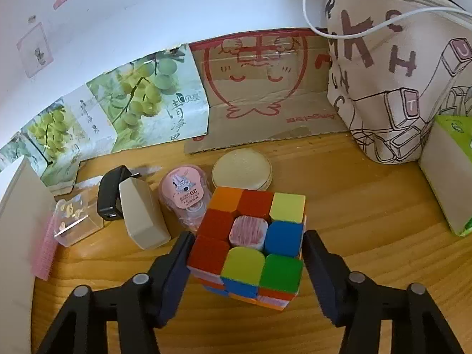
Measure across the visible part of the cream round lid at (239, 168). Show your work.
Real size ≈ 5.4 cm
Edge pixels: (213, 167), (272, 170)
Size in pixels = √((272 − 213)² + (170 − 167)²) = 59 px
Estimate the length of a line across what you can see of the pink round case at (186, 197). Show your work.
Real size ≈ 4.0 cm
Edge pixels: (172, 210), (207, 180)
Size in pixels = √((207 − 172)² + (210 − 180)²) = 46 px
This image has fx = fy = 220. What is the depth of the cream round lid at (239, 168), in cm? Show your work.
Distance = focal length × real size / size in pixels = 220 × 5.4 / 59 = 20.1 cm
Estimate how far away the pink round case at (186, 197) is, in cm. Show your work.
Distance = focal length × real size / size in pixels = 220 × 4.0 / 46 = 19.1 cm
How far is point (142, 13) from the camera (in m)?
0.18
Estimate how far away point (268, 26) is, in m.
0.21
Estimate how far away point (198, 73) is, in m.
0.25
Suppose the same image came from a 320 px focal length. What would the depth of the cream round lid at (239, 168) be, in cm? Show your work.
Distance = focal length × real size / size in pixels = 320 × 5.4 / 59 = 29.3 cm
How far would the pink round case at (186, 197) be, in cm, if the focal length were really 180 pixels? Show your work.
Distance = focal length × real size / size in pixels = 180 × 4.0 / 46 = 15.7 cm
